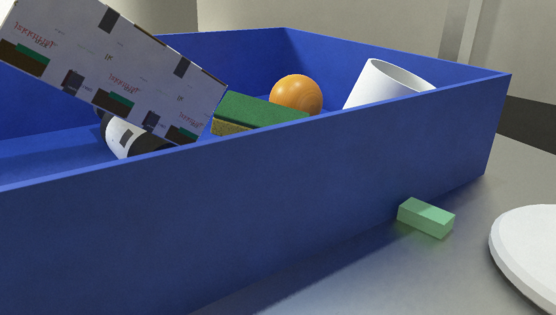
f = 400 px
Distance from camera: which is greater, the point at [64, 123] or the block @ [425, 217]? The point at [64, 123]
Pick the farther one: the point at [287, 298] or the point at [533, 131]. The point at [533, 131]
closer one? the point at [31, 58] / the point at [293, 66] The point at [31, 58]
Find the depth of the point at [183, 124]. About 327 mm
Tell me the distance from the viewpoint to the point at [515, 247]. About 321 mm
